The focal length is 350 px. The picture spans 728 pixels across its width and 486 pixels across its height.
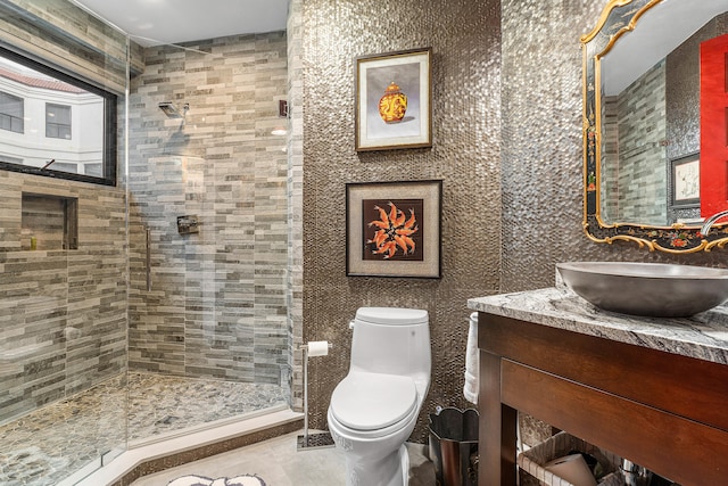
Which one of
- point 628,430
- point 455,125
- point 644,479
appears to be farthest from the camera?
point 455,125

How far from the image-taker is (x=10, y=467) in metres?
1.65

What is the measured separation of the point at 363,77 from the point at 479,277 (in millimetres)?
1336

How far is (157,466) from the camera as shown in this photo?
1.82m

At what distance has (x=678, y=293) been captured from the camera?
0.82 meters

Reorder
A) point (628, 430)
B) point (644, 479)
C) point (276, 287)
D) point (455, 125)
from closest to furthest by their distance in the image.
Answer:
point (628, 430) < point (644, 479) < point (455, 125) < point (276, 287)

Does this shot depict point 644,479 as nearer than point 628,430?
No

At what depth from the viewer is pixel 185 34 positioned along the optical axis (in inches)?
110

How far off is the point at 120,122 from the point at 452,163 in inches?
94.1

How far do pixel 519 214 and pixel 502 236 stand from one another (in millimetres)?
155

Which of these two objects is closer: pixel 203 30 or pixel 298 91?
pixel 298 91

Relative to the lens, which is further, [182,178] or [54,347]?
[182,178]

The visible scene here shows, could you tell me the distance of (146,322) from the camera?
279 centimetres

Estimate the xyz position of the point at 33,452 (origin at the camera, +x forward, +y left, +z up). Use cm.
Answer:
(175, 164, -104)

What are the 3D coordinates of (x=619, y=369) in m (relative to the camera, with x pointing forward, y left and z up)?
(0.81, -0.59, -0.29)

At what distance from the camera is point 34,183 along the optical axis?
83.7 inches

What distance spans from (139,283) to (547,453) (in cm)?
286

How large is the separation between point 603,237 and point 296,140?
1695mm

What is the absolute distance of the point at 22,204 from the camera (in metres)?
2.03

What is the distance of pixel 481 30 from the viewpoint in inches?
76.3

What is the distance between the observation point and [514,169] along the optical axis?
1741 millimetres

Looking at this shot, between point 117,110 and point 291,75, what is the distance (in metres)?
1.34

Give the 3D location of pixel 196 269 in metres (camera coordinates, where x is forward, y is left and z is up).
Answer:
(2.79, 1.33, -0.21)
